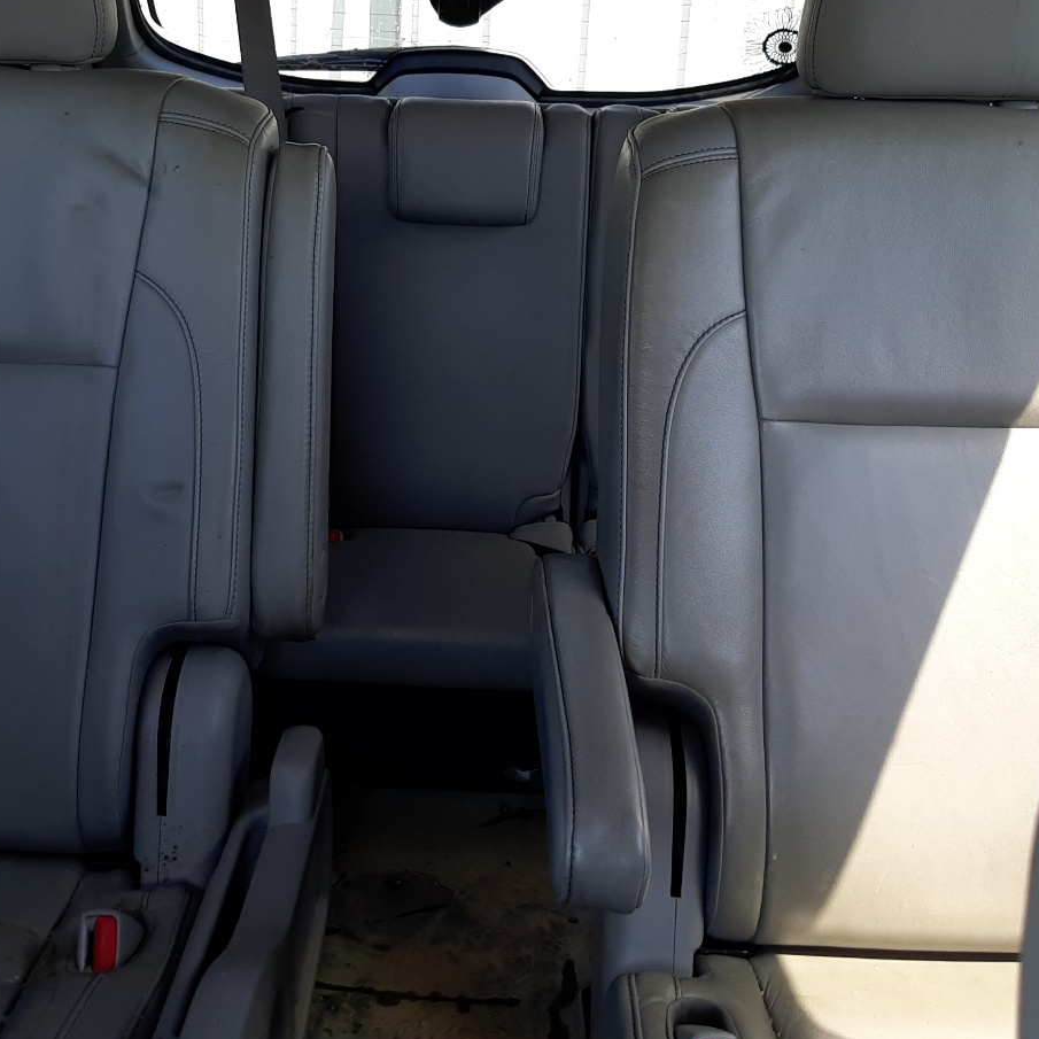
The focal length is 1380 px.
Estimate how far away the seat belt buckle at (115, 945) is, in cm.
94.5
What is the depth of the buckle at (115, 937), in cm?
94.5
